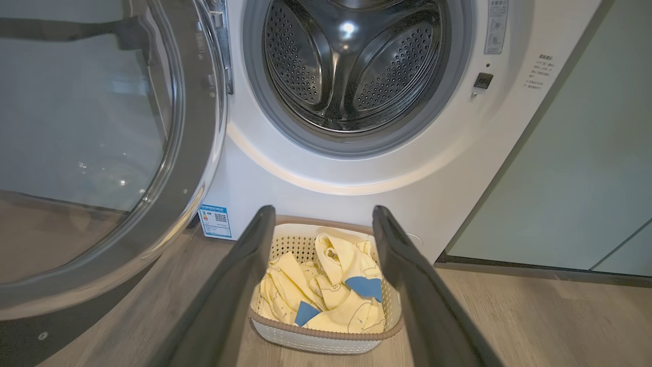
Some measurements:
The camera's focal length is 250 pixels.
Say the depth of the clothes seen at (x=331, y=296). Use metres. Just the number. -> 0.462
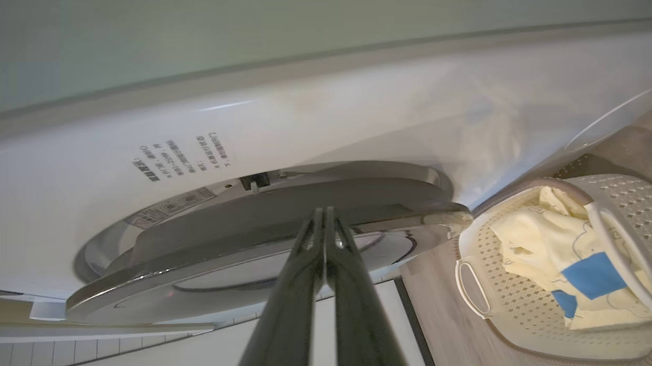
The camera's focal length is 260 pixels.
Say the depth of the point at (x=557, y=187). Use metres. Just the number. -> 0.290
